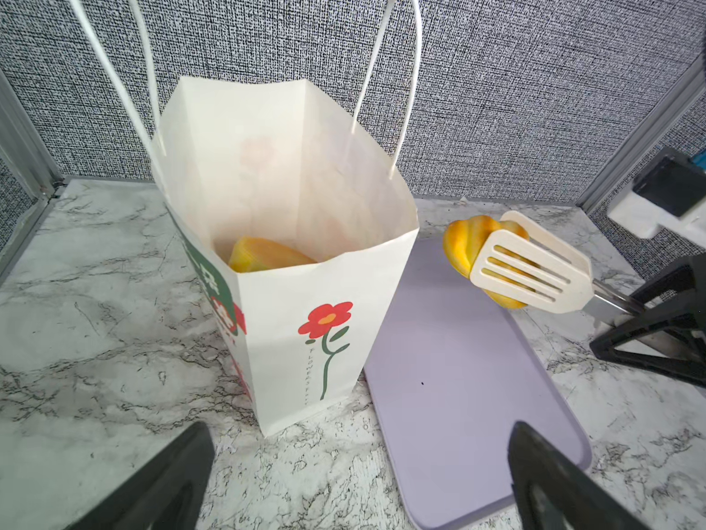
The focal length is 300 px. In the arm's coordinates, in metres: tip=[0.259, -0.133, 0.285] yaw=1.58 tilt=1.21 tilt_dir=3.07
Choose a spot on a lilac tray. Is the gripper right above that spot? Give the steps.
Lilac tray: at (457, 376)
Spot straight below the gripper: (296, 515)
Error right in the image ≈ 0.199 m
Error up in the image ≈ 0.143 m
Image right, in the arm's axes = (cos(yaw), sin(yaw)) = (cos(1.58), sin(1.58)) = (-0.009, 1.000)
Image up, in the arm's axes = (-sin(yaw), cos(yaw)) = (-1.000, -0.009)
Move = error right × image right + error up × image up = 0.199 × (-0.009, 1.000) + 0.143 × (-1.000, -0.009) = (-0.145, 0.198) m
Goal = tip + move = (0.259, -0.133) + (-0.145, 0.198) = (0.114, 0.065) m
Distance to move = √((-0.145)² + 0.198²) = 0.245 m
Lined up (within 0.02 m)? 0.245 ≥ 0.02, so no
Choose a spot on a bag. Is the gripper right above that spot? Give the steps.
Bag: at (267, 166)
Spot straight below the gripper: (296, 515)
Error right in the image ≈ -0.076 m
Error up in the image ≈ 0.265 m
Image right, in the arm's axes = (cos(yaw), sin(yaw)) = (cos(1.58), sin(1.58)) = (-0.009, 1.000)
Image up, in the arm's axes = (-sin(yaw), cos(yaw)) = (-1.000, -0.009)
Move = error right × image right + error up × image up = -0.076 × (-0.009, 1.000) + 0.265 × (-1.000, -0.009) = (-0.264, -0.078) m
Goal = tip + move = (0.259, -0.133) + (-0.264, -0.078) = (-0.005, -0.211) m
Distance to move = √((-0.264)² + (-0.078)²) = 0.275 m
Lined up (within 0.02 m)? 0.275 ≥ 0.02, so no
